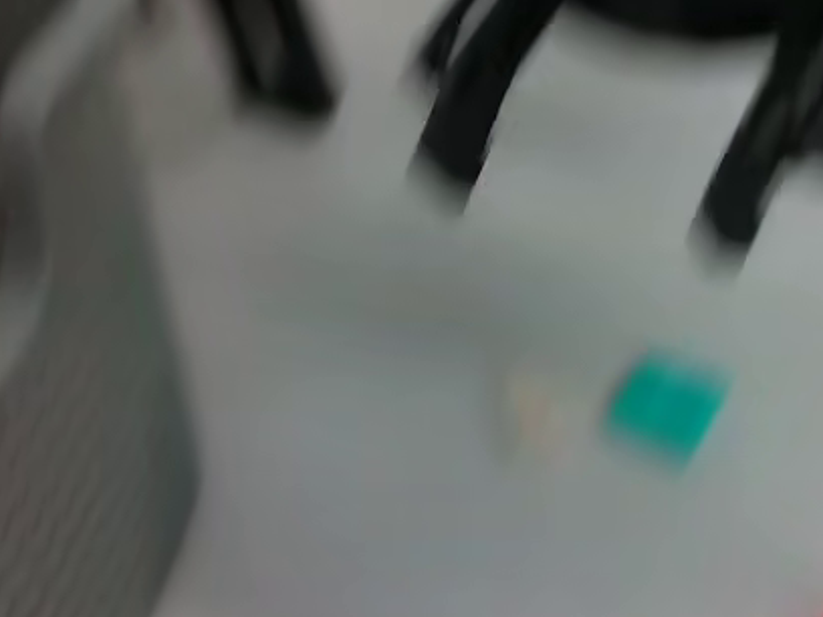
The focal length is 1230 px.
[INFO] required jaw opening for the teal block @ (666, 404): 0.030 m
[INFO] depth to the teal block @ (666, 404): 0.390 m
